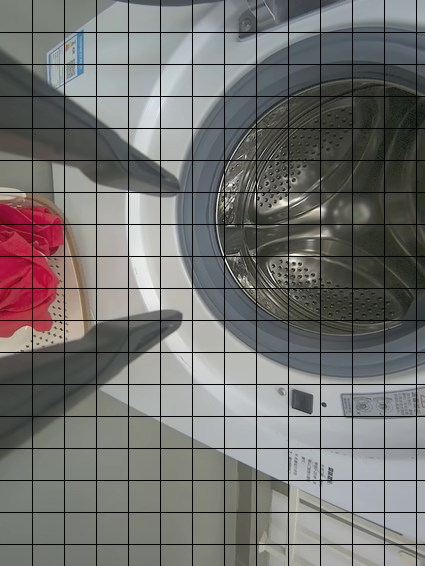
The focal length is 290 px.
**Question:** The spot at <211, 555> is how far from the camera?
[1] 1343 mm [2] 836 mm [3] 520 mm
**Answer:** 1

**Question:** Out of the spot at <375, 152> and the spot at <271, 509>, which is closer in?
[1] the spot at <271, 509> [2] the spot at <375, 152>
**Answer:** 2

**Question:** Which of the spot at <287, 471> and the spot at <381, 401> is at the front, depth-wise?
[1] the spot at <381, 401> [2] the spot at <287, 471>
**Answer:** 1

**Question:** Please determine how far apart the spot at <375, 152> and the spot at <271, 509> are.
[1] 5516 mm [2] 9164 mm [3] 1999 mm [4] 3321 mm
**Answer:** 3

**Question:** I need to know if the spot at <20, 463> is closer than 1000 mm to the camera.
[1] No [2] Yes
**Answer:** 2

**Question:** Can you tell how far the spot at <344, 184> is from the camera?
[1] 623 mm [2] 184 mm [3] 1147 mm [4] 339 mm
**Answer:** 1

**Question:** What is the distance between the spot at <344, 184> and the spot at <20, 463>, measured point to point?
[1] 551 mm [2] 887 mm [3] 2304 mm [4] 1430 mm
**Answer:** 2

